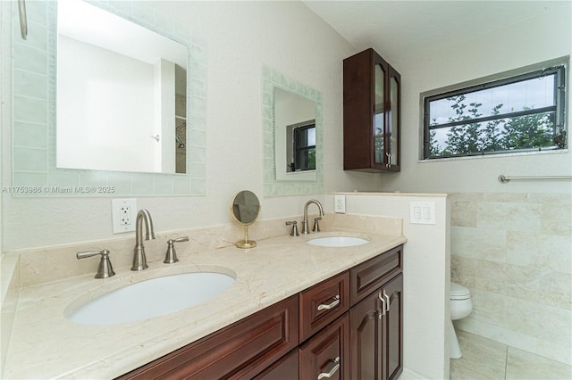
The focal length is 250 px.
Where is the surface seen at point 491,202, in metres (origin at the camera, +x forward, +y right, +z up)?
(1.94, 1.62, -0.10)

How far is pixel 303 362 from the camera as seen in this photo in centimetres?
78

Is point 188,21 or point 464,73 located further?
point 464,73

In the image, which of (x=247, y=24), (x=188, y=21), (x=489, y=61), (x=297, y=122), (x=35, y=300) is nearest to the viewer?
(x=35, y=300)

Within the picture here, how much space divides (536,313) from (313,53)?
246 cm

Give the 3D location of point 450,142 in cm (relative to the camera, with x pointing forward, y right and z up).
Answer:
(222, 148, 43)

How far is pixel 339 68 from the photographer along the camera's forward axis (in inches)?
81.1

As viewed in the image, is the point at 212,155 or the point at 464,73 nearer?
the point at 212,155

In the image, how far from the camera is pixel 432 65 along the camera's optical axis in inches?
89.6

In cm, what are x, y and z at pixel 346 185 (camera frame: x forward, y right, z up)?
(215, 53, 4)

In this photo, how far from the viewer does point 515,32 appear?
189cm

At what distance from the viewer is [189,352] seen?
504mm

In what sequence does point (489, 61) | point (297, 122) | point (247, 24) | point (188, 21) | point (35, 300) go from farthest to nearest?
point (489, 61) > point (297, 122) > point (247, 24) > point (188, 21) > point (35, 300)

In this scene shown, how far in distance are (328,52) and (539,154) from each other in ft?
5.63

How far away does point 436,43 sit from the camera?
2143 millimetres

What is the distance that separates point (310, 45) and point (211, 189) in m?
1.33

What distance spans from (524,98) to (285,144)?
6.29 ft

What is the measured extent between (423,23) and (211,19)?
1642 mm

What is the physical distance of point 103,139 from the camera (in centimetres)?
88

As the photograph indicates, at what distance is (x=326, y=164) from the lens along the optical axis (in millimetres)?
1944

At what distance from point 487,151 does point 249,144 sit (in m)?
1.97

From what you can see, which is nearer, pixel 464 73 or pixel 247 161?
pixel 247 161

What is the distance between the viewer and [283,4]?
5.18 ft
